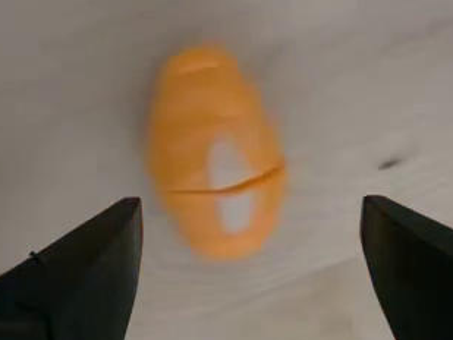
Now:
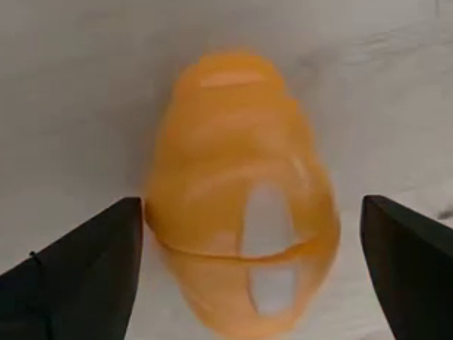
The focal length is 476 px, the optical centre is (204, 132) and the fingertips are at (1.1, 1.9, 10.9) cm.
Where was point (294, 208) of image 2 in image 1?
[246, 152]
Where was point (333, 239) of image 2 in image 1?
[281, 177]
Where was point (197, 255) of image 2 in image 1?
[176, 191]
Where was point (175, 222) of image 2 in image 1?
[160, 170]
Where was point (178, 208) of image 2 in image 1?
[162, 160]
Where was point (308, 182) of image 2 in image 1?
[256, 133]
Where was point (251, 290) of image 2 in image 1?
[218, 215]
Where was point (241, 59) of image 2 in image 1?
[206, 51]
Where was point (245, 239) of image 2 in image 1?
[210, 177]
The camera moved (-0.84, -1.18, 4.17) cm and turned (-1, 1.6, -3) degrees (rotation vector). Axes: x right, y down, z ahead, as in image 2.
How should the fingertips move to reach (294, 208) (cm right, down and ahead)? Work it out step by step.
Same point in image 1: (246, 152)
Lens distortion: small
Without the rotation = (246, 152) rotated by (1, -1.6, 3) degrees = (232, 145)
Parallax in y = 145 - 208 = -63 px
Pixels from centre = 145 - 132 = 13 px
Depth = (focal length * move down - pixels from centre * move ahead) / parallax = (476 * (-1.18) - 13 * 4.17) / (-63) = (-561.68 - 54.21) / (-63) = -615.89 / (-63) = 9.8 cm
Right of the camera = (x - centre x) * depth / focal length = (294 - 204) * 9.8 / 476 = 1.9 cm
Down from the camera = (y - centre y) * depth / focal length = (208 - 132) * 9.8 / 476 = 1.6 cm
From the fingertips = (right, down, depth) - fingertips = (1.9, 1.6, 9.8) - (1.1, 1.9, 10.9) = (0.8, -0.3, -1.1) cm
Is that point where the fingertips would close? yes
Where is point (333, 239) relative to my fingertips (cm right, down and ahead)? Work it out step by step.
Same point in image 1: (281, 177)
Lens distortion: small
Without the rotation = (281, 177) rotated by (1, -1.6, 3) degrees = (265, 172)
Parallax in x = 265 - 333 = -68 px
Pixels from centre = 265 - 204 = 61 px
Depth = (focal length * move right - pixels from centre * move ahead) / parallax = (476 * (-0.84) - 61 * 4.17) / (-68) = (-399.84 - 254.37) / (-68) = -654.21 / (-68) = 9.6 cm
Right of the camera = (x - centre x) * depth / focal length = (333 - 204) * 9.6 / 476 = 2.6 cm
Down from the camera = (y - centre y) * depth / focal length = (239 - 132) * 9.6 / 476 = 2.2 cm
From the fingertips = (right, down, depth) - fingertips = (2.6, 2.2, 9.6) - (1.1, 1.9, 10.9) = (1.5, 0.3, -1.3) cm
Is that point where the fingertips would close? yes
